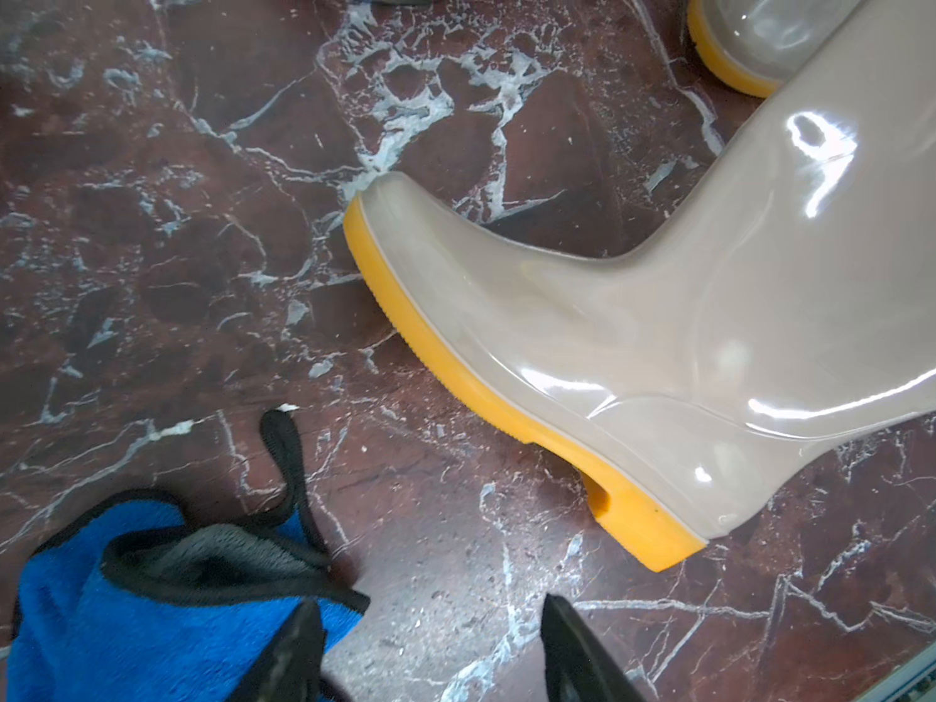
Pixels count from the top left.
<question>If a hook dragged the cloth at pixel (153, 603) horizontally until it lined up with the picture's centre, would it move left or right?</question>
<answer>right</answer>
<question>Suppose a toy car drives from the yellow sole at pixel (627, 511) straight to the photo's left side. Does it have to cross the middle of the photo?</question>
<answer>yes</answer>
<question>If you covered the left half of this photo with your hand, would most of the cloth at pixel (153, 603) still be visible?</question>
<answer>no</answer>
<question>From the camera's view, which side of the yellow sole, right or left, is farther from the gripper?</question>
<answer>right</answer>
